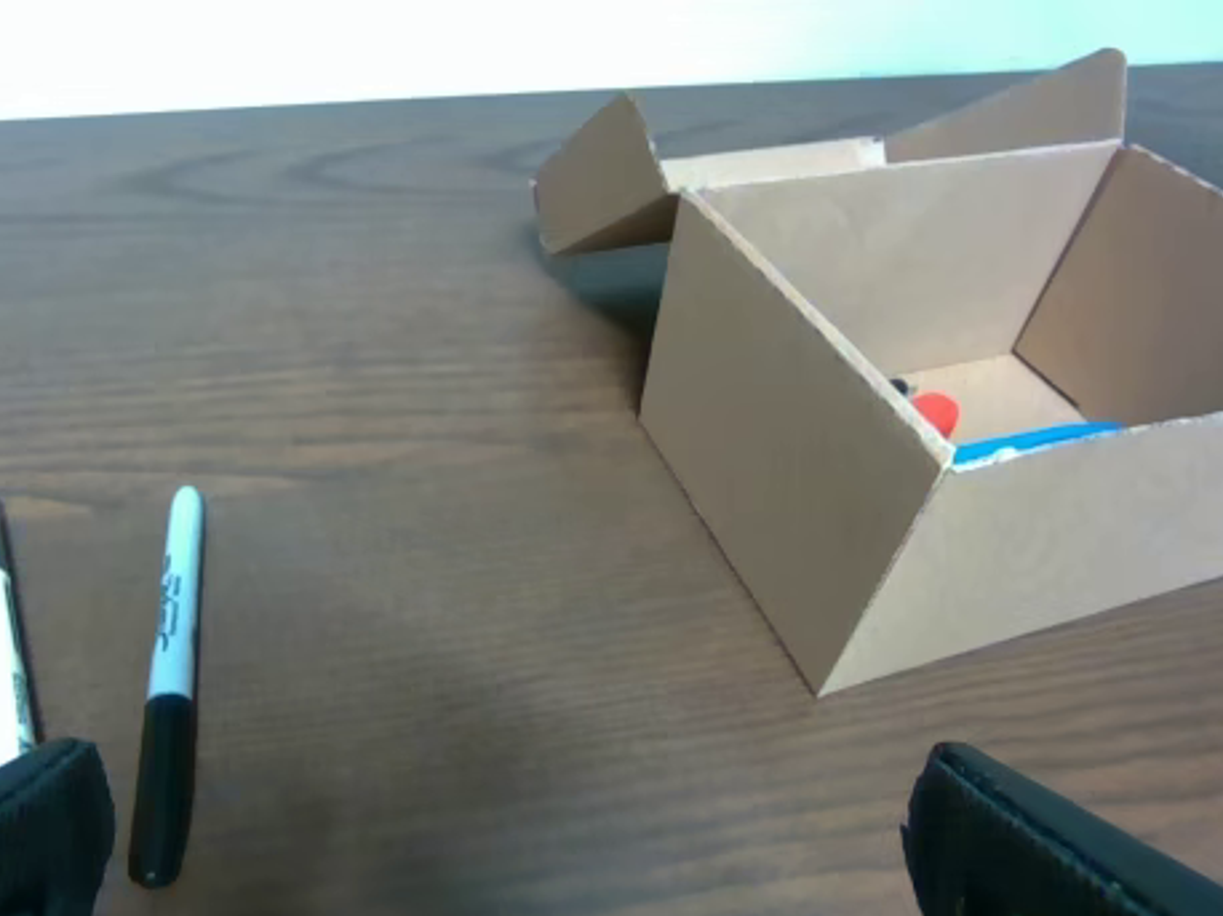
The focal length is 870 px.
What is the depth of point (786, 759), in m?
0.248
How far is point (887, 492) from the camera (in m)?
0.213
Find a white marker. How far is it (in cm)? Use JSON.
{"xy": [166, 730], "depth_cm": 23.6}
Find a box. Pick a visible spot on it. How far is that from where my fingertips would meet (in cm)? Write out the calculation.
Where the fingertips would meet: pixel (493, 789), depth ≈ 9.5 cm
Box: pixel (1045, 279), depth ≈ 36.3 cm
Forward = object depth − fingertip depth = 36.3 − 9.5 = 26.8 cm
Right of the fingertips ≈ 23.0 cm
Down from the fingertips ≈ -12.0 cm
Distance = √(forward² + right² + down²) = √(26.8² + 23.0² + (-12.0)²) = 37.3 cm
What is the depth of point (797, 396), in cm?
24.0
